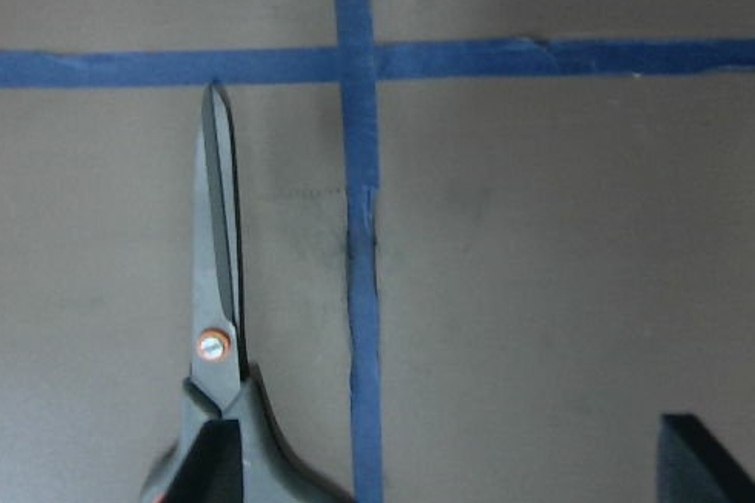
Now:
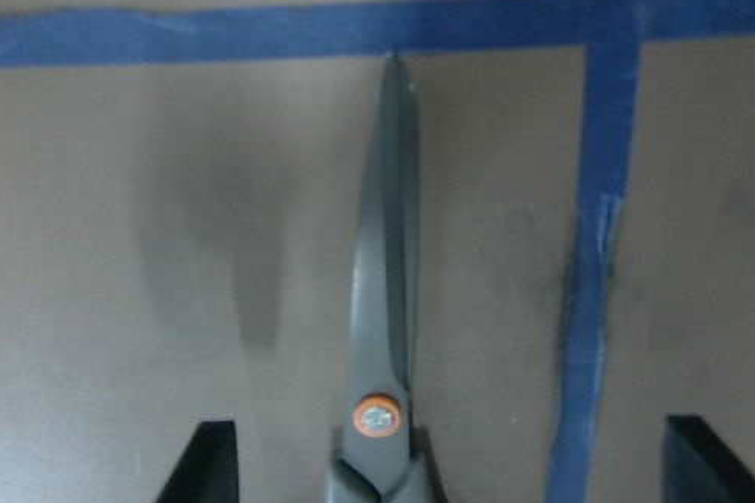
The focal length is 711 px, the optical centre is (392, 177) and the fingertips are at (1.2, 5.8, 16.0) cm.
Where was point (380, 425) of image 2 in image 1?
[215, 352]
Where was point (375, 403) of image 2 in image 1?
[211, 335]
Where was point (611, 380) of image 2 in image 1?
[385, 326]
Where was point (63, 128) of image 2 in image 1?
out of view
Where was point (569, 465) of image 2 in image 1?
[365, 394]
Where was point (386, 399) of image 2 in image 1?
[219, 332]
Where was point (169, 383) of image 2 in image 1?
[70, 321]
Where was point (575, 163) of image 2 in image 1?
[342, 163]
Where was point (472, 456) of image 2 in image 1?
[293, 386]
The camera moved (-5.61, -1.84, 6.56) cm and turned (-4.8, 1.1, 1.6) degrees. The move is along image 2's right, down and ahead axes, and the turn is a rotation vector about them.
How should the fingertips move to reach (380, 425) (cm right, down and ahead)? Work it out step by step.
In image 1: (215, 352)
Lens distortion: small
Corrected for the turn = (215, 352) rotated by (4.8, -1.1, -1.6) degrees = (208, 296)
Parallax in x = 208 - 380 = -172 px
Pixels from centre = 208 - 392 = -184 px
Depth = (focal length * move right - pixels from centre * move ahead) / parallax = (711 * (-5.61) - (-184) * 6.56) / (-172) = (-3988.71 - (-1207.04)) / (-172) = -2781.67 / (-172) = 16.2 cm
Right of the camera = (x - centre x) * depth / focal length = (380 - 392) * 16.2 / 711 = -0.3 cm
Down from the camera = (y - centre y) * depth / focal length = (425 - 177) * 16.2 / 711 = 5.7 cm
Offset = (right, down, depth) - fingertips = (-0.3, 5.7, 16.2) - (1.2, 5.8, 16.0) = (-1.5, -0.1, 0.2) cm
Would closing now pinch that exact spot? yes
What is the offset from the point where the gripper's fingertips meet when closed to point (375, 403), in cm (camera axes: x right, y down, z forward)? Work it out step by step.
In image 1: (211, 335)
Lens distortion: small
Corrected for the turn = (211, 335) rotated by (4.8, -1.1, -1.6) degrees = (203, 279)
Parallax in x = 203 - 375 = -172 px
Pixels from centre = 203 - 392 = -189 px
Depth = (focal length * move right - pixels from centre * move ahead) / parallax = (711 * (-5.61) - (-189) * 6.56) / (-172) = (-3988.71 - (-1239.84)) / (-172) = -2748.87 / (-172) = 16.0 cm
Right of the camera = (x - centre x) * depth / focal length = (375 - 392) * 16.0 / 711 = -0.4 cm
Down from the camera = (y - centre y) * depth / focal length = (403 - 177) * 16.0 / 711 = 5.1 cm
Offset = (right, down, depth) - fingertips = (-0.4, 5.1, 16.0) - (1.2, 5.8, 16.0) = (-1.6, -0.7, 0.0) cm
Would closing now pinch that exact spot? yes
